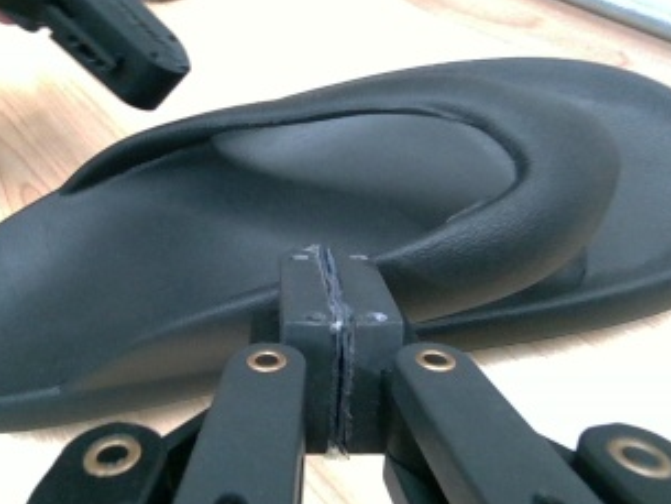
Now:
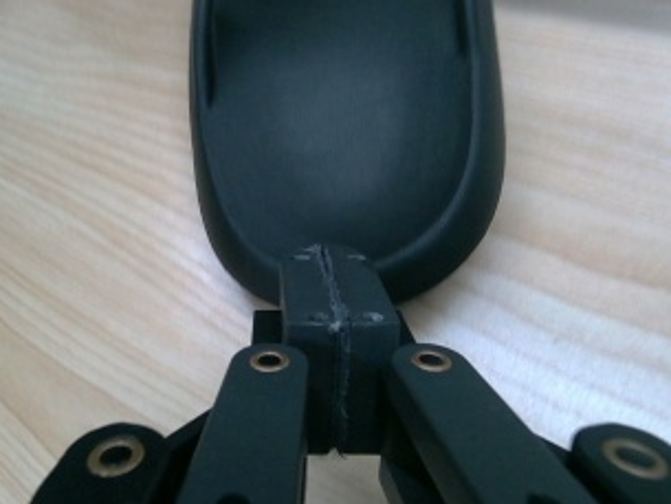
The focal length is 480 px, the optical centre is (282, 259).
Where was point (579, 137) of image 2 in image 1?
out of view
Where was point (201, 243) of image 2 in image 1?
hidden
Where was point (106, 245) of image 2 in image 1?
hidden
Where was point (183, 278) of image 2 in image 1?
hidden
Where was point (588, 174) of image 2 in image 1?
out of view
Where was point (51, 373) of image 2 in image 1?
hidden
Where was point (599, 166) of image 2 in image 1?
out of view
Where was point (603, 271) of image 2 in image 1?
out of view
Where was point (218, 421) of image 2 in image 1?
on the gripper
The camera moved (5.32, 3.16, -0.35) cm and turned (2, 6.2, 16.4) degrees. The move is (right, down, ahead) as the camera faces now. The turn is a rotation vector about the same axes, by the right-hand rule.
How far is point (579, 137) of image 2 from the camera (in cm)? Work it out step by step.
Match in image 1: out of view, so can't triangulate
Depth by eye ≈ 14.6 cm
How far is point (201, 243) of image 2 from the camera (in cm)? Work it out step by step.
Match in image 1: hidden, so can't triangulate
Depth by eye ≈ 16.3 cm
